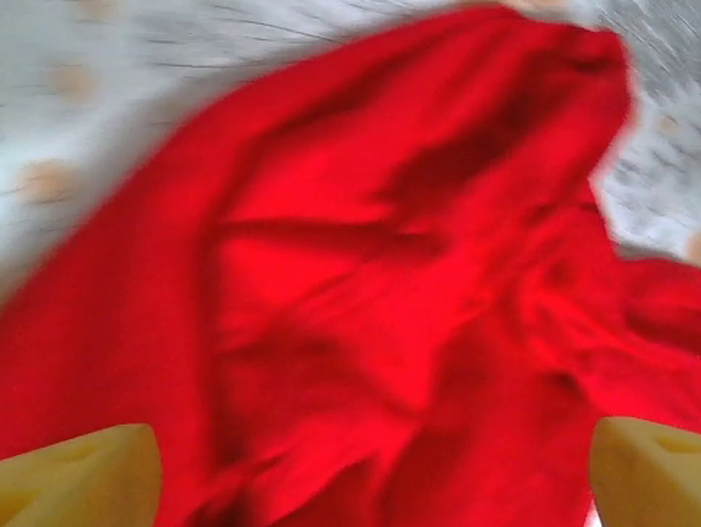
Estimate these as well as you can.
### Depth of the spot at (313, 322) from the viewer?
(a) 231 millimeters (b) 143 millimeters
a

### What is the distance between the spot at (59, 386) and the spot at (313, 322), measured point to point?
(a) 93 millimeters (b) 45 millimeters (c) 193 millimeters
a

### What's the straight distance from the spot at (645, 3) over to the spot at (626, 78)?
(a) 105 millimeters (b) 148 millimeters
a

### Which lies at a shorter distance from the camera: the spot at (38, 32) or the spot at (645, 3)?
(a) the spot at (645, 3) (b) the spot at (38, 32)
b

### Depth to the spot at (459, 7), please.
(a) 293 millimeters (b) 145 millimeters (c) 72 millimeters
a

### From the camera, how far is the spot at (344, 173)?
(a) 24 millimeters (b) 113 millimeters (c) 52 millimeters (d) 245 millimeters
d

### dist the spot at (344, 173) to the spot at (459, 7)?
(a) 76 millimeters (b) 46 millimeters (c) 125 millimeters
c

